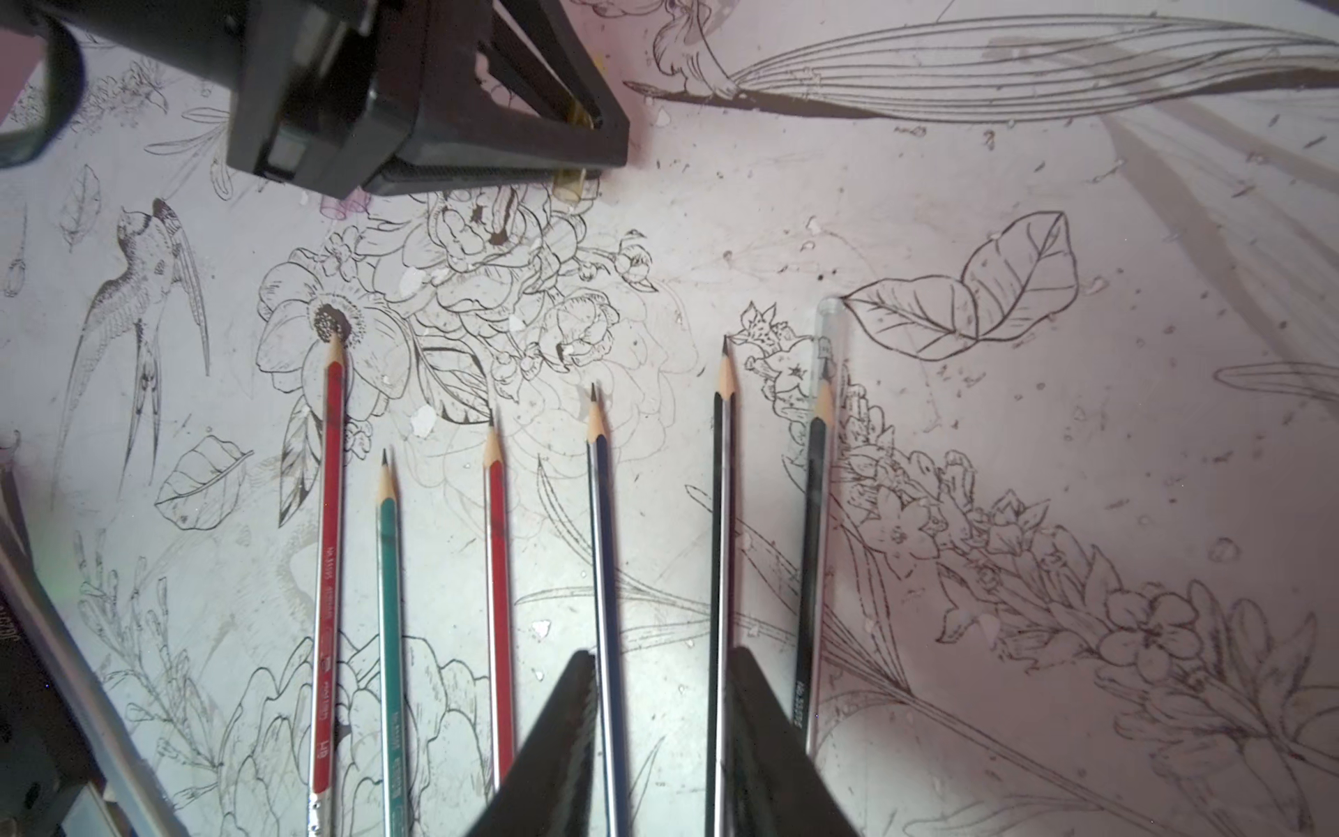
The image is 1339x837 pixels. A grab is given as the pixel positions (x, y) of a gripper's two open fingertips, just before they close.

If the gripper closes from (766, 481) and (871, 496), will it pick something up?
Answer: Yes

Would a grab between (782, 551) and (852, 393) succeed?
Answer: No

